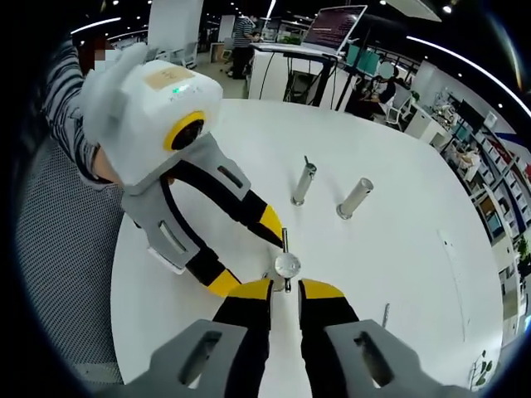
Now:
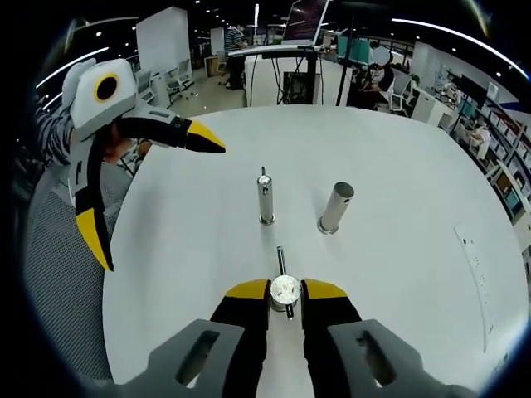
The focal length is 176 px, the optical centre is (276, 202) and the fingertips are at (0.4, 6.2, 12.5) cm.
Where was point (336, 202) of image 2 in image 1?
[358, 192]
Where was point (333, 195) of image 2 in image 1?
[357, 186]
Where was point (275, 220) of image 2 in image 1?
[303, 202]
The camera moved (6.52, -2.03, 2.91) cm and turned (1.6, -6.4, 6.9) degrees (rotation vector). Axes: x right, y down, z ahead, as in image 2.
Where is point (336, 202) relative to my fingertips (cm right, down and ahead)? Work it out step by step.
In image 1: (358, 192)
Lens distortion: too large to triangulate
Estimated depth ~ 15.9 cm
Right of the camera ~ 5.6 cm
Down from the camera ~ 0.0 cm
Offset = (right, down, depth) - fingertips = (5.6, 0.0, 15.9) - (0.4, 6.2, 12.5) = (5.2, -6.2, 3.4) cm
Would the fingertips close on that exact spot? no
